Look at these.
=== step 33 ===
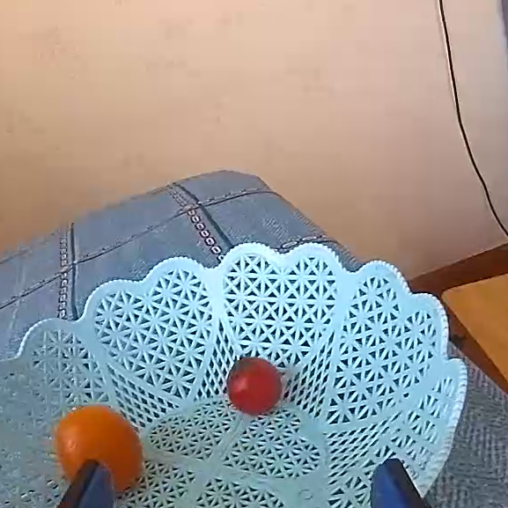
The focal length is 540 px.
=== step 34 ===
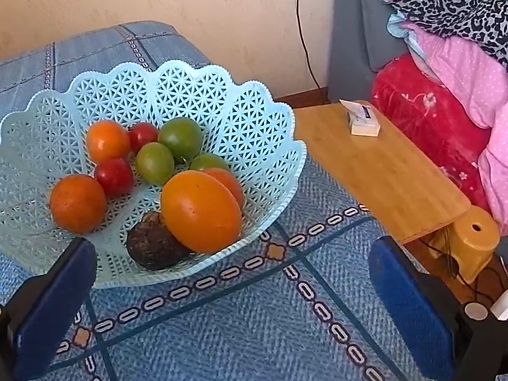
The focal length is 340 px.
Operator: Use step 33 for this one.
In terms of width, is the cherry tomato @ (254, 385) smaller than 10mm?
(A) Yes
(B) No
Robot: (B) No
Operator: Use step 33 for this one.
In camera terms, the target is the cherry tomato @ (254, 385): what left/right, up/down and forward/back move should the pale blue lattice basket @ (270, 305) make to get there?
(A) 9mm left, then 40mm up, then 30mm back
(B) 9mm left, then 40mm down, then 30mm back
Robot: (B) 9mm left, then 40mm down, then 30mm back
